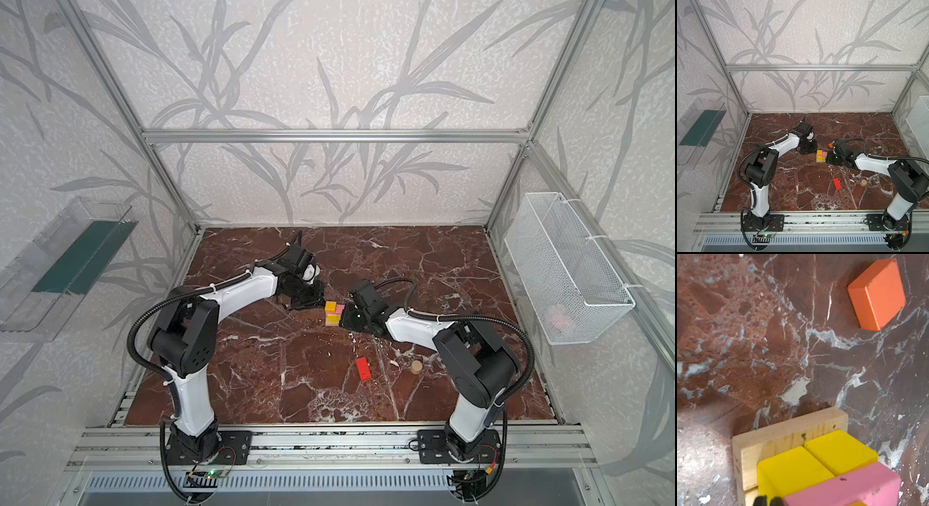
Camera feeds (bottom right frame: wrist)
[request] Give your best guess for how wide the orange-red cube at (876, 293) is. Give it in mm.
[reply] 34 millimetres
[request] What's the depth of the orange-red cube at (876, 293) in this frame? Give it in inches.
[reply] 5.7 inches
